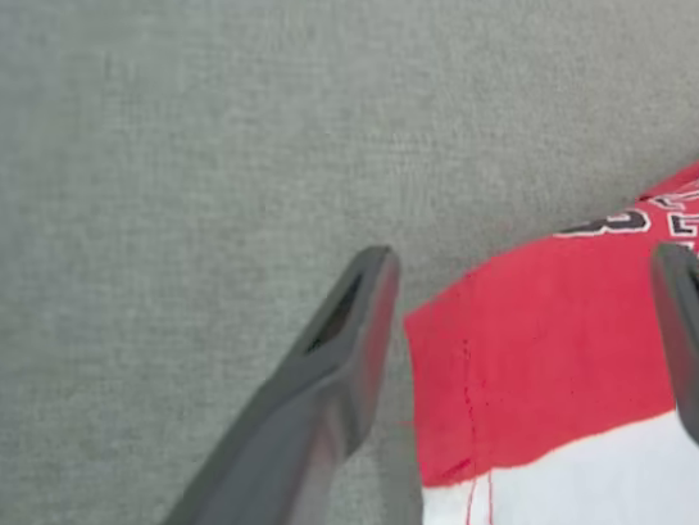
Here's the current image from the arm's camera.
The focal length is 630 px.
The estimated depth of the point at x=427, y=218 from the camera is 19.8 cm.
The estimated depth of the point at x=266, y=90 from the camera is 20.2 cm.
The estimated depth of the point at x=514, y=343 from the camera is 14.9 cm.
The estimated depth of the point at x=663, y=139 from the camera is 22.5 cm.
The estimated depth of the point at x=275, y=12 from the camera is 21.2 cm.
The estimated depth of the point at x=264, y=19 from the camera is 21.0 cm.
